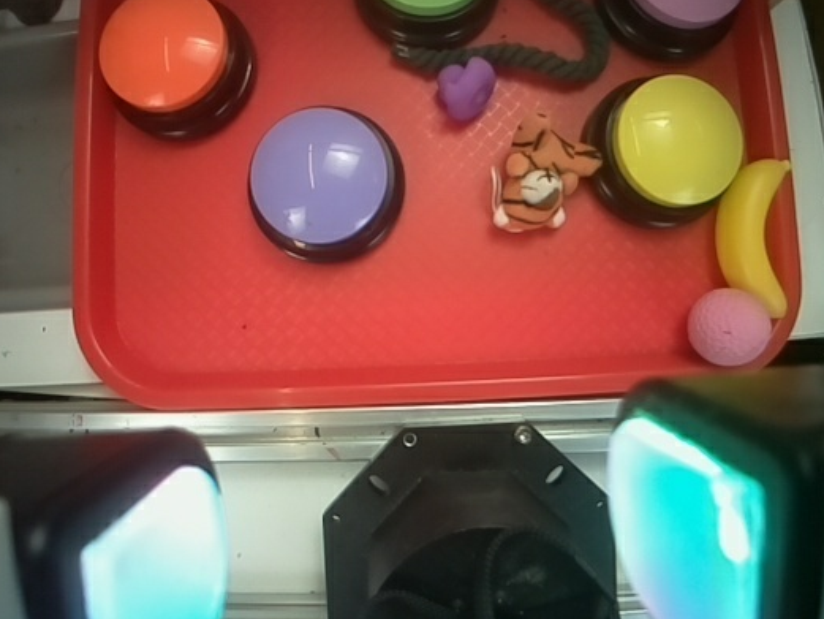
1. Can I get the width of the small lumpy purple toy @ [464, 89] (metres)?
0.032 metres.
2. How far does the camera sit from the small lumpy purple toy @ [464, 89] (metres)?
0.276 metres.
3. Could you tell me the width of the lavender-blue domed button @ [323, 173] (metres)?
0.081 metres.
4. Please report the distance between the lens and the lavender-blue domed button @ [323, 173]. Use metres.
0.269 metres.
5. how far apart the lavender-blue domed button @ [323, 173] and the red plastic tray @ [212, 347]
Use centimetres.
11.8 centimetres.
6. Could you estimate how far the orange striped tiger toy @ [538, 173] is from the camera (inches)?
10.7 inches.
